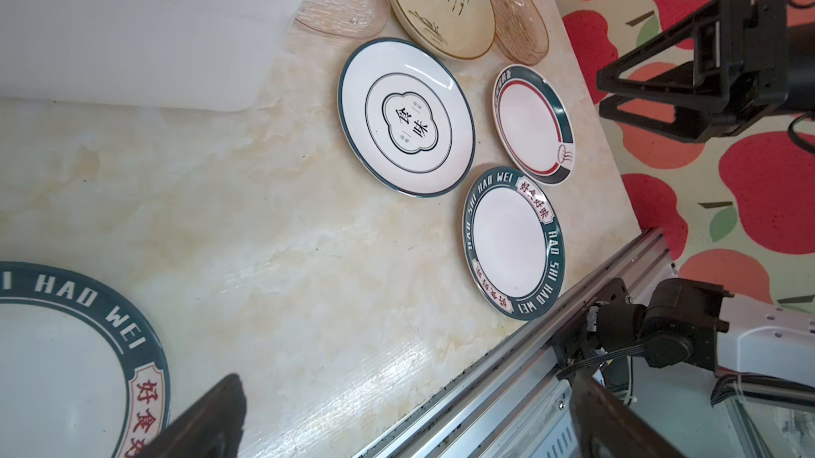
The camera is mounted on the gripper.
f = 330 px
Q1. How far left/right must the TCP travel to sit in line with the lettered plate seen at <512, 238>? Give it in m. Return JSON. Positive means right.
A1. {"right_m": 0.141}

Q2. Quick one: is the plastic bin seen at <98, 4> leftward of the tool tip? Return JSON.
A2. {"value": true}

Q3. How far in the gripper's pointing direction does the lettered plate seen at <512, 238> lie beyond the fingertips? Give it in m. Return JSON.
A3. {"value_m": 0.304}

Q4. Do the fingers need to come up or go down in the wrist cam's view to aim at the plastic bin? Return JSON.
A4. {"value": "up"}

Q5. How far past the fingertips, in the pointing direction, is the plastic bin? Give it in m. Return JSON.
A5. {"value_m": 0.120}

